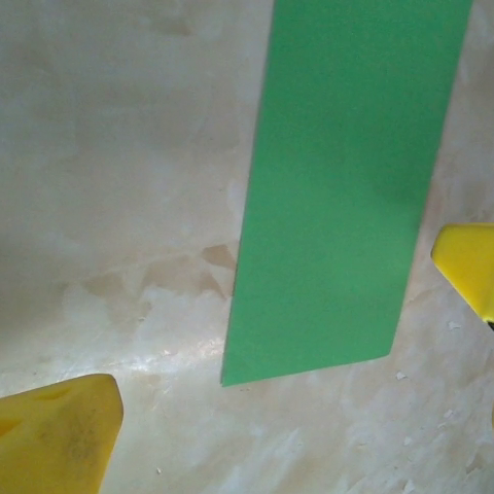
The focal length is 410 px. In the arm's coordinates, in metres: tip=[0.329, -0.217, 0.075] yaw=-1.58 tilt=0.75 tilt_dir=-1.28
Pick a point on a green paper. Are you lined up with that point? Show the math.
Green paper: pixel (359, 72)
Going straight down, the gripper lands at: (190, 317)
Offset right in the image ≈ 0.076 m
Offset up in the image ≈ 0.085 m
Image right, in the arm's axes = (cos(yaw), sin(yaw)) = (cos(-1.58), sin(-1.58)) = (-0.009, -1.000)
Image up, in the arm's axes = (-sin(yaw), cos(yaw)) = (1.000, -0.009)
Move = offset right × image right + offset up × image up = 0.076 × (-0.009, -1.000) + 0.085 × (1.000, -0.009) = (0.084, -0.077) m
Target = tip + move = (0.329, -0.217) + (0.084, -0.077) = (0.413, -0.294) m
Length of the move = √(0.084² + (-0.077)²) = 0.114 m
Lined up (within 0.02 m)? 0.114 ≥ 0.02, so no
